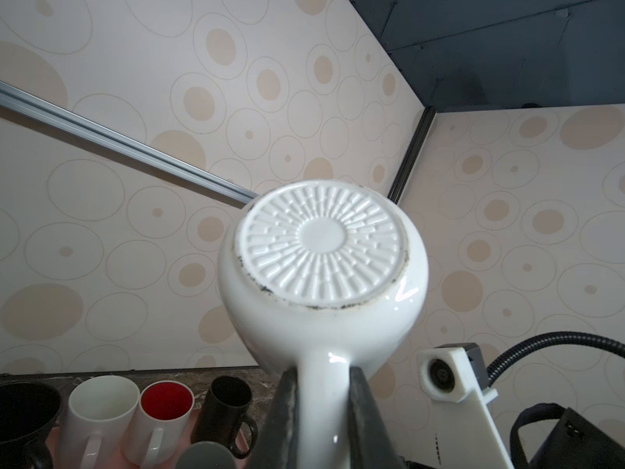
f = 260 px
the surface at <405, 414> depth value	0.729m.
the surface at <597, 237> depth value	0.534m.
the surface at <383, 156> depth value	0.861m.
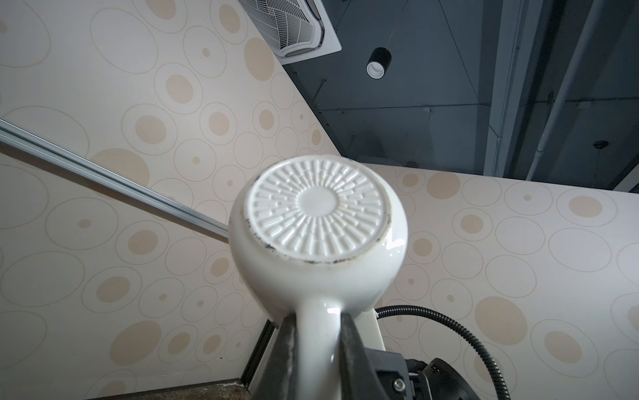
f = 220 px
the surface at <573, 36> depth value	1.851m.
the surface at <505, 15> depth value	1.675m.
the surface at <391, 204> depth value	0.094m.
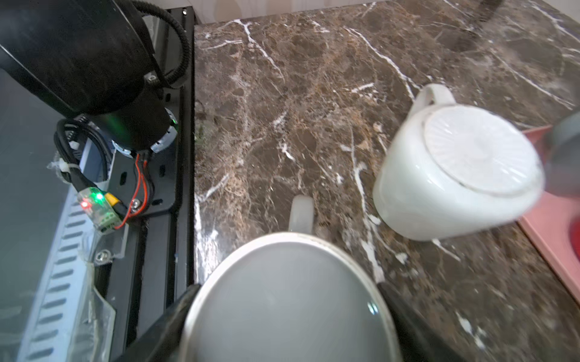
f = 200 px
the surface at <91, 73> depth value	0.141m.
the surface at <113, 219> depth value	0.180m.
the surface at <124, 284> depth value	0.178m.
